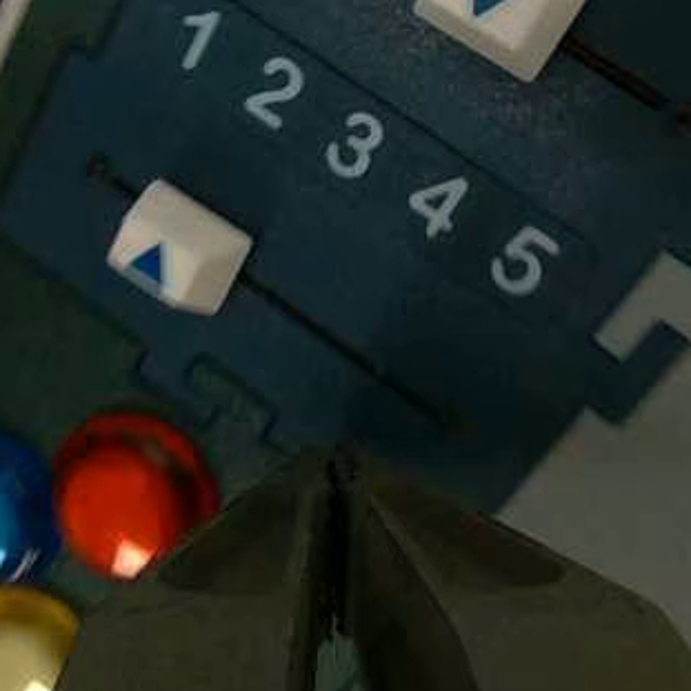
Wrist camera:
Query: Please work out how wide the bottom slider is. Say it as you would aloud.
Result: two centimetres
